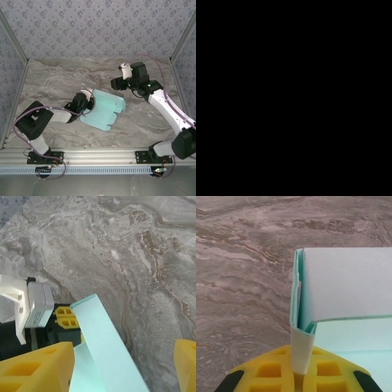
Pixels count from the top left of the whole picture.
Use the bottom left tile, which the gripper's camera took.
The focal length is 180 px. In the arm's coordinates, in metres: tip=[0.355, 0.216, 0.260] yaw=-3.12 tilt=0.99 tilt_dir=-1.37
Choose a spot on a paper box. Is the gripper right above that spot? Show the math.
Paper box: pixel (105, 349)
Where the gripper would land: (162, 372)
Offset right in the image ~ -0.053 m
Offset up in the image ~ 0.019 m
Image right, in the arm's axes = (cos(yaw), sin(yaw)) = (cos(-3.12), sin(-3.12)) = (-1.000, -0.022)
Image up, in the arm's axes = (-sin(yaw), cos(yaw)) = (0.022, -1.000)
Move = offset right * image right + offset up * image up = -0.053 * (-1.000, -0.022) + 0.019 * (0.022, -1.000) = (0.053, -0.018) m
Target = tip + move = (0.355, 0.216) + (0.053, -0.018) = (0.408, 0.198) m
Distance to move = sqrt(0.053**2 + (-0.018)**2) = 0.056 m
Lined up (within 0.02 m)? 0.056 >= 0.02, so no
